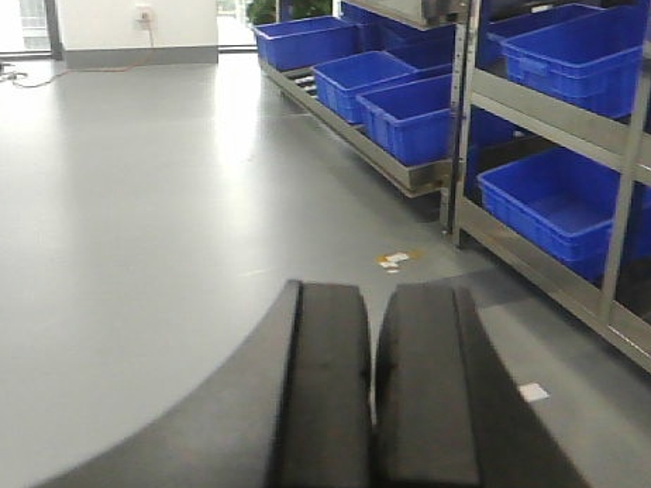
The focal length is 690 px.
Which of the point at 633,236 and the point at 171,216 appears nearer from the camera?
the point at 633,236

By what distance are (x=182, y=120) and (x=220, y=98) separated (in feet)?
1.374

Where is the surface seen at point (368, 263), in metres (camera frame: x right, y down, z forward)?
(0.125, 0.055, 1.998)

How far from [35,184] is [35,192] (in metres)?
0.090

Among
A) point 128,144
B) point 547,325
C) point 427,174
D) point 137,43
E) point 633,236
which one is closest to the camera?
point 633,236

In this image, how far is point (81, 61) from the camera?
13.084ft

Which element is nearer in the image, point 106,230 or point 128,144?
point 106,230

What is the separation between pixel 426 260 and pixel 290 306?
192.7 cm

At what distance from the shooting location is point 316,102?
9.074ft

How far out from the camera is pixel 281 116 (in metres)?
3.247

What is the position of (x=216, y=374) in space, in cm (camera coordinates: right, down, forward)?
(-1.4, 1.7, 9.3)

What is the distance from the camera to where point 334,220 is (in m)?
2.235

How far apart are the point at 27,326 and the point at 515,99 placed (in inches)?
50.82

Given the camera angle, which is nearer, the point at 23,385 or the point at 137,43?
the point at 23,385

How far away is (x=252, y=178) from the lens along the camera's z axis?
8.348ft

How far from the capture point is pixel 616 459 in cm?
134.1

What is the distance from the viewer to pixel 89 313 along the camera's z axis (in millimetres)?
1755

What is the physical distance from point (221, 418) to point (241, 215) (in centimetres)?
220.5

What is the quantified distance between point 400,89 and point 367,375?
2353mm

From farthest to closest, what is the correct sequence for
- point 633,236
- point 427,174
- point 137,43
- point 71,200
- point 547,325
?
point 137,43 > point 71,200 > point 427,174 > point 547,325 > point 633,236

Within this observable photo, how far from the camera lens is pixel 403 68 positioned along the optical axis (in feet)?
8.644

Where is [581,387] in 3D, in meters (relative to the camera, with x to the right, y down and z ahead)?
(0.555, 0.308, 1.523)

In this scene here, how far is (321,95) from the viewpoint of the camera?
2704mm
